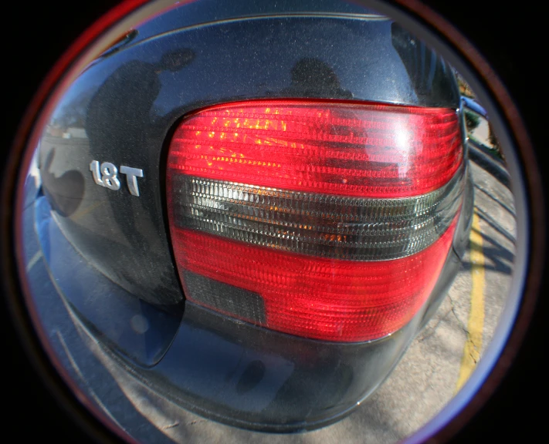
Could you tell me the width of the red tail light lens?
Answer: 322 millimetres
Which one is farther, camera-wise: the rear bumper or the red tail light lens?
Answer: The rear bumper
